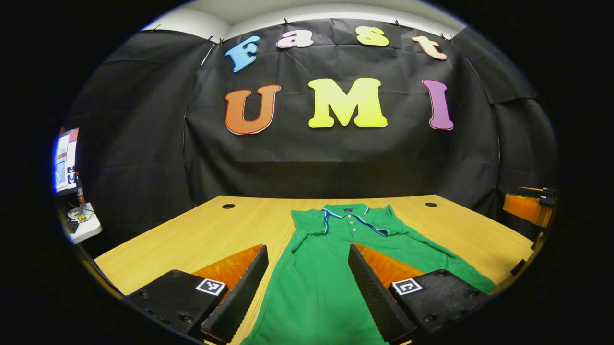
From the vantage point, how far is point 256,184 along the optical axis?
694mm

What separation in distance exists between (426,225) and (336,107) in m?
0.62

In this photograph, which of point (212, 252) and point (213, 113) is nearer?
point (212, 252)

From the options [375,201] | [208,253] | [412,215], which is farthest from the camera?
[375,201]

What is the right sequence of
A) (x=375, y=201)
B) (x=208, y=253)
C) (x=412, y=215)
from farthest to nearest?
1. (x=375, y=201)
2. (x=412, y=215)
3. (x=208, y=253)

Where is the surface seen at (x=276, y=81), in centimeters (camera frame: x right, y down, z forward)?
(-15.0, -53.5, 62.3)

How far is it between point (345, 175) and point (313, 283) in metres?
0.51

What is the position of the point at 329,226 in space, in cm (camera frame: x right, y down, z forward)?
(6.5, 15.9, 39.8)

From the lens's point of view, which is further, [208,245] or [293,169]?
[293,169]

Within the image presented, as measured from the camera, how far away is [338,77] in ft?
1.92

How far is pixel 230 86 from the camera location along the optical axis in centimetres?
63.3

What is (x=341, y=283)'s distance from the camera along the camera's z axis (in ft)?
0.62

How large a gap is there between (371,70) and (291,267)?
0.91m

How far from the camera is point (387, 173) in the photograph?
611mm

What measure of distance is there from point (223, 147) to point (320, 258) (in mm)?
683

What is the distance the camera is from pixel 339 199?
64.3 centimetres

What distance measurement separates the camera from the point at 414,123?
53.5 cm

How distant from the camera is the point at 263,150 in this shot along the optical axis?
66.6 centimetres

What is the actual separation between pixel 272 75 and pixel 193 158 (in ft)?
2.11

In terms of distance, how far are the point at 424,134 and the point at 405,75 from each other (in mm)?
358

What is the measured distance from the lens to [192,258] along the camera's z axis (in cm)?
21.7

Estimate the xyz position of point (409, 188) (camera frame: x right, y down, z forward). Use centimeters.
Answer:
(48.7, 7.0, 60.4)

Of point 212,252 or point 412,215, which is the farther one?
point 412,215
